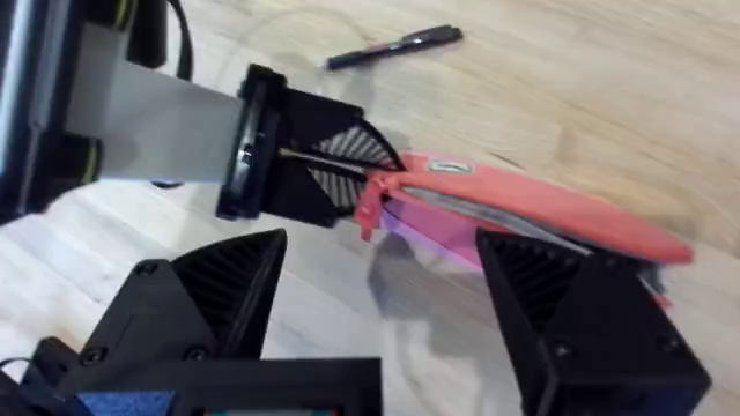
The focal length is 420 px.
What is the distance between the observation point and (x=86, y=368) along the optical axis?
0.108 m

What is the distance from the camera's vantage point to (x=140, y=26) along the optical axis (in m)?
0.230

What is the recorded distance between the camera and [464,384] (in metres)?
0.360

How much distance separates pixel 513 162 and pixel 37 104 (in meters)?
0.322

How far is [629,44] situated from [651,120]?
67 millimetres

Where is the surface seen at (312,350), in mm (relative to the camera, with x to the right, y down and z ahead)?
(-59, 139, 396)

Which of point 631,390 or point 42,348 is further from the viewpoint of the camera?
point 42,348

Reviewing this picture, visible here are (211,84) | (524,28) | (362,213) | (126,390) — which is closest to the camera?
(126,390)

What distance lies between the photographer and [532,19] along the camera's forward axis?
1.218ft

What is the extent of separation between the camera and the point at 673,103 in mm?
338

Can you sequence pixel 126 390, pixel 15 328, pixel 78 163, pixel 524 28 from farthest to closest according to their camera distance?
1. pixel 15 328
2. pixel 524 28
3. pixel 78 163
4. pixel 126 390

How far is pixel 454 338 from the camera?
365mm

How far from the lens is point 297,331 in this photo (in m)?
0.401

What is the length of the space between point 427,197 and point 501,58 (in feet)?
0.556

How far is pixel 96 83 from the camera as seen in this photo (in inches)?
6.92

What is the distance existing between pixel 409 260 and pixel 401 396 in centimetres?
12.0

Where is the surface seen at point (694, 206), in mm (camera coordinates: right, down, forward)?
(248, 3, 328)

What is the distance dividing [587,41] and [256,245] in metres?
0.335

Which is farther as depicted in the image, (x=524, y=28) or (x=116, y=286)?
(x=116, y=286)

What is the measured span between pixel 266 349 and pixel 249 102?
0.829 ft

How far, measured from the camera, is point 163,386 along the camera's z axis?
0.329 ft

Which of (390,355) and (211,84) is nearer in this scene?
(390,355)

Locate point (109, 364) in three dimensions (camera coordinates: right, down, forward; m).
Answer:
(-0.068, 0.042, 0.108)
